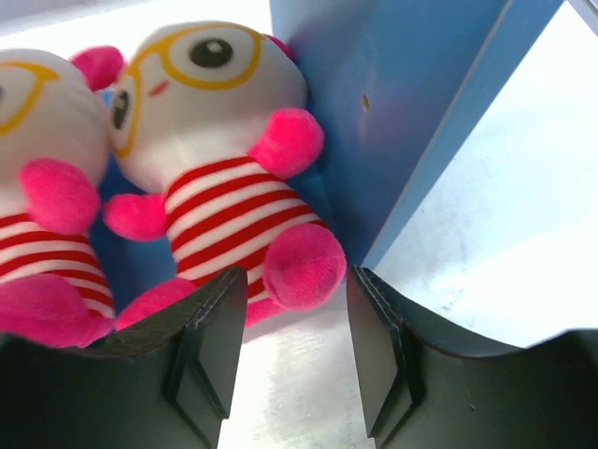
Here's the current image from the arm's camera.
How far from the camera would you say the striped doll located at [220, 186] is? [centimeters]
18.1 cm
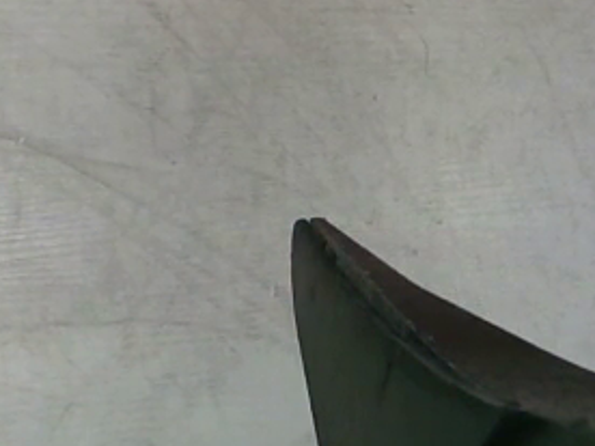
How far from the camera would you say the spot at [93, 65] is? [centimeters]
36.4 cm
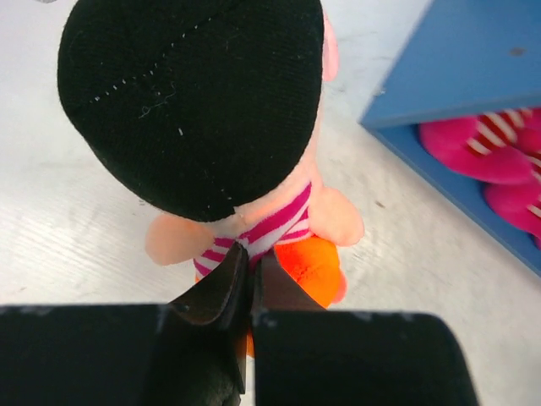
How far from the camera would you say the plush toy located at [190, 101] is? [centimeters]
9.4 cm
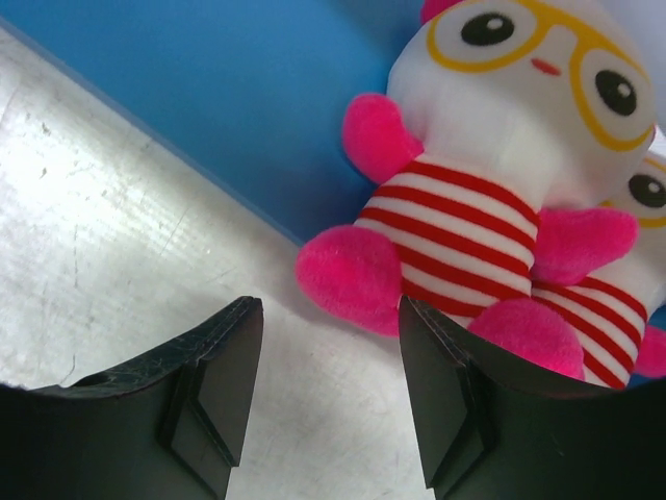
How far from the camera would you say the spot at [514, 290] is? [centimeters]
16.9 cm
